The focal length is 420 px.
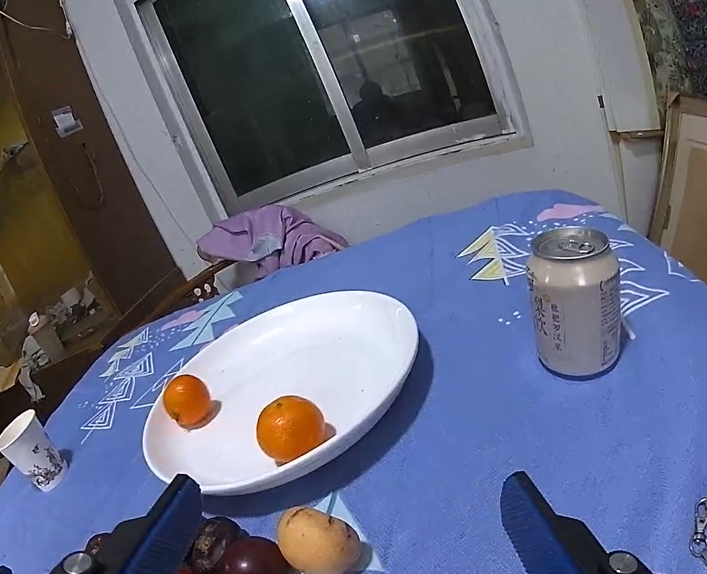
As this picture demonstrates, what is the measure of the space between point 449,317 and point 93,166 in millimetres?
1374

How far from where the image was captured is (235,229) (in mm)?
1232

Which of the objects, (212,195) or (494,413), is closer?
(494,413)

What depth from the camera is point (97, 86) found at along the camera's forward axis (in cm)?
126.1

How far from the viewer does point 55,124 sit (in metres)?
1.04

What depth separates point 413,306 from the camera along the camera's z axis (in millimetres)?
422

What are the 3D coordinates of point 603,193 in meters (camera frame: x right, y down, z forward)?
(0.876, -0.374, 1.265)

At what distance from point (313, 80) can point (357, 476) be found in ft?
4.72

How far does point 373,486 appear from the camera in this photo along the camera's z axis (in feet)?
0.77

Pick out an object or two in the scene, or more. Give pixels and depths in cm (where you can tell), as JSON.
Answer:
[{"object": "white oval plate", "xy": [338, 338], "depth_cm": 40.1}, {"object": "clasp", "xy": [703, 520]}, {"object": "purple cloth", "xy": [262, 237], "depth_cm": 118.7}, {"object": "drink can", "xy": [576, 304], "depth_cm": 22.8}, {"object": "paper cup", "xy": [30, 450], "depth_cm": 34.0}]

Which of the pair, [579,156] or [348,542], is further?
[579,156]

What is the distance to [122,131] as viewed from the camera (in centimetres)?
134.6

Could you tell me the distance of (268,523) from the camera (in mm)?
233

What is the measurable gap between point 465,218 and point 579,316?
369 mm

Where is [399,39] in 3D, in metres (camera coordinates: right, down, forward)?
(0.158, -0.889, 1.273)

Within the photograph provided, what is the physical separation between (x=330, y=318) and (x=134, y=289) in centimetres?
114.9

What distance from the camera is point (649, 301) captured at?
279 millimetres

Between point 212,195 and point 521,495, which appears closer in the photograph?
point 521,495
